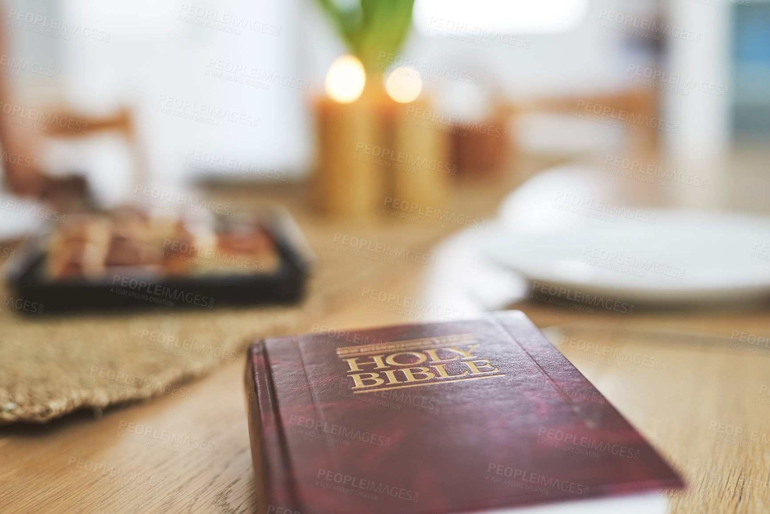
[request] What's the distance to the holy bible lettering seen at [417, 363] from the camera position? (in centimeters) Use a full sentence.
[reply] The range from the camera to the holy bible lettering seen at [417, 363] is 54.4 centimeters.
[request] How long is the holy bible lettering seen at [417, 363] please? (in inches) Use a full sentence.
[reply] The span of the holy bible lettering seen at [417, 363] along its longest direction is 3.1 inches.
